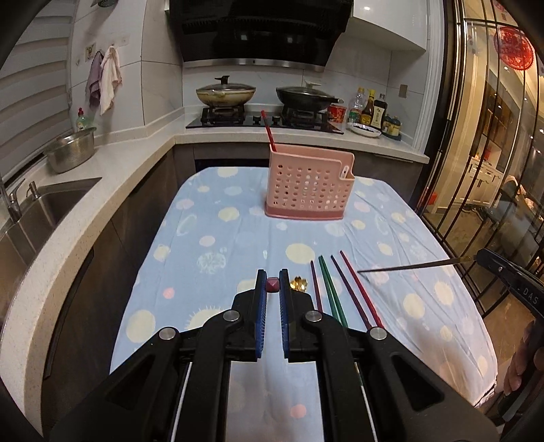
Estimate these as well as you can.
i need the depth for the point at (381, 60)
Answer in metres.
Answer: 1.025 m.
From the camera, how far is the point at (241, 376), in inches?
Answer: 7.9 in.
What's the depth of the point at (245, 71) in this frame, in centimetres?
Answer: 107.4 cm.
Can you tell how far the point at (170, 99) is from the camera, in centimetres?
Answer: 93.4 cm.
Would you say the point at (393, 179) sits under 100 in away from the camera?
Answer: Yes.
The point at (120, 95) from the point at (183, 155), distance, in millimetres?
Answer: 428 mm.
